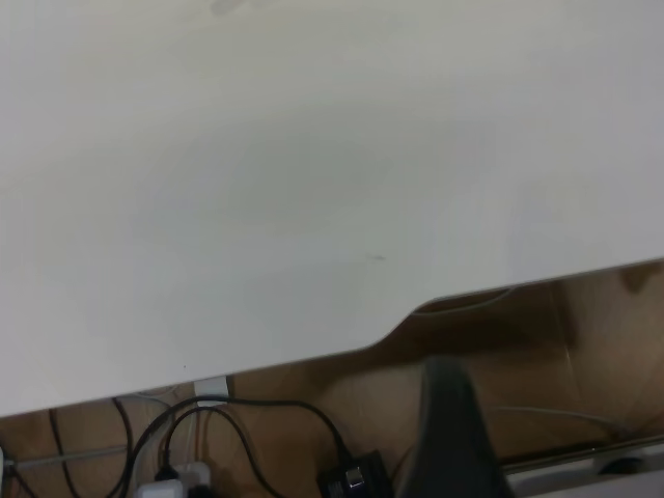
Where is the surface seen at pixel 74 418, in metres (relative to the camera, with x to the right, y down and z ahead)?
(-0.557, 0.342, 1.351)

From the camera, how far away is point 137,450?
1.31 metres

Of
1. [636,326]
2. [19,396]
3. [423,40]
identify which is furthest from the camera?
[636,326]

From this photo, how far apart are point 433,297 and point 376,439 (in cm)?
91.3

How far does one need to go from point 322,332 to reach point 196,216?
124 mm

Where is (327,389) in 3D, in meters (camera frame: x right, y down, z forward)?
(-0.024, 0.276, 1.314)

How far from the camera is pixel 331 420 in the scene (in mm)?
1298

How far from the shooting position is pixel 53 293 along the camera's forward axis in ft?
1.47

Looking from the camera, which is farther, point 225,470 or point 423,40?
point 225,470

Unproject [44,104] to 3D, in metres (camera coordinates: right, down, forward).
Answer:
(-0.220, -0.114, 0.479)

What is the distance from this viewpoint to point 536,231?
451 millimetres

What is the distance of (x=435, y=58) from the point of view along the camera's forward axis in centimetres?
47.9

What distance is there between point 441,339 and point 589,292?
1.029 ft

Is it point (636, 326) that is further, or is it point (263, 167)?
point (636, 326)

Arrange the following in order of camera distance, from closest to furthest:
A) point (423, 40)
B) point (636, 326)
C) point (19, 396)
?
point (19, 396) < point (423, 40) < point (636, 326)

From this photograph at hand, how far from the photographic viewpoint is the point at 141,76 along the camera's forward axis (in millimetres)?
482

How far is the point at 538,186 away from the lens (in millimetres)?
458

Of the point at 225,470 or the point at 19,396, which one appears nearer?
the point at 19,396

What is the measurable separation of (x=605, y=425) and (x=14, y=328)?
112.4 centimetres

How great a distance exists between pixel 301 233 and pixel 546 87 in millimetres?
211

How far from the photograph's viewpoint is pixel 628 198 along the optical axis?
0.45m

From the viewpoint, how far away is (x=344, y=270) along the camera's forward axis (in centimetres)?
44.8

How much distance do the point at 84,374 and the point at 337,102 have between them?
0.26 meters
